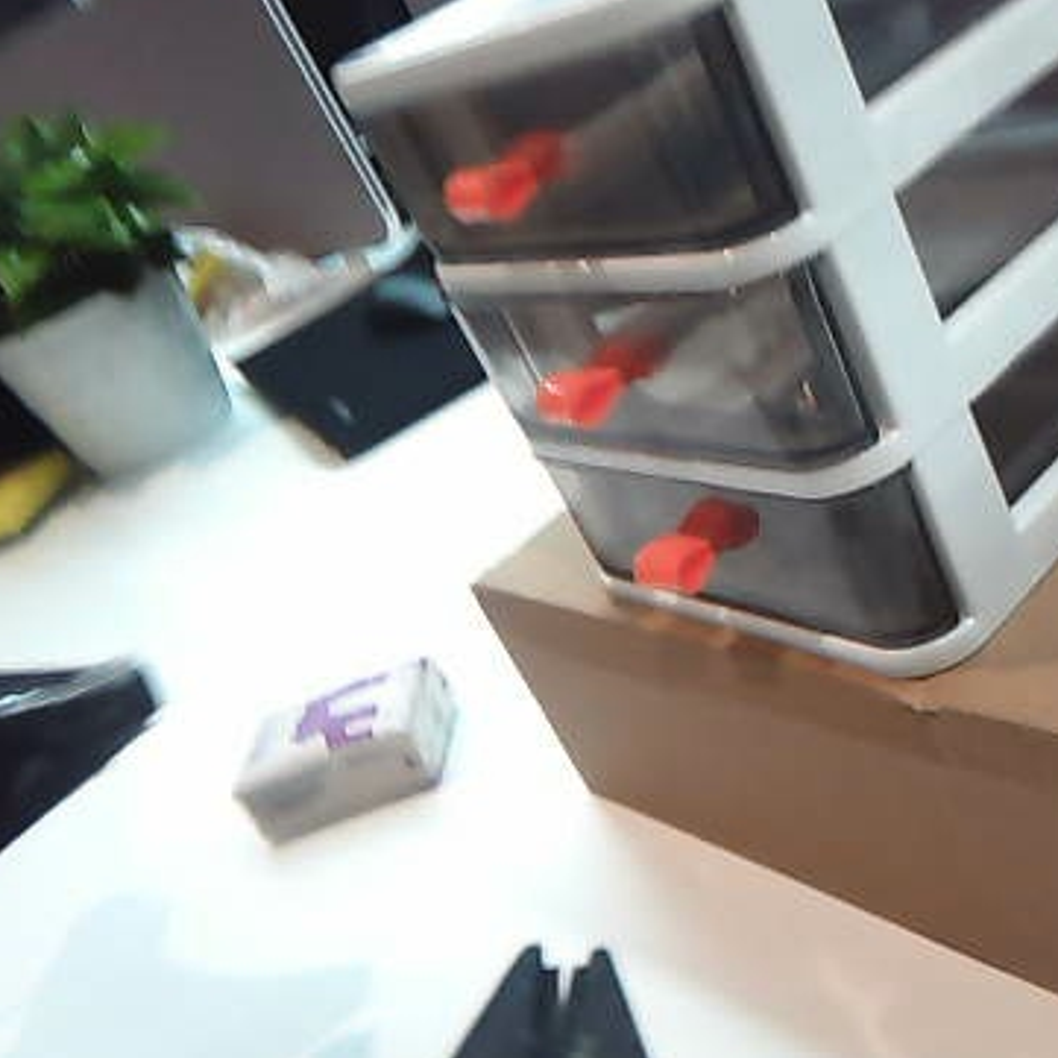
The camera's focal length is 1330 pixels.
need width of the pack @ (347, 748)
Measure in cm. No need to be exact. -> About 5 centimetres.
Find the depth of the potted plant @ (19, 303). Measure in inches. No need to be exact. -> Roughly 36 inches from the viewpoint.
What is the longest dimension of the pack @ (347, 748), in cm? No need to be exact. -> Roughly 9 centimetres.
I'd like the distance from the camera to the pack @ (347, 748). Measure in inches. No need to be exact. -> The depth is 19 inches.
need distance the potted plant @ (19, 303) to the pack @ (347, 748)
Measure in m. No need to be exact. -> approx 0.59 metres
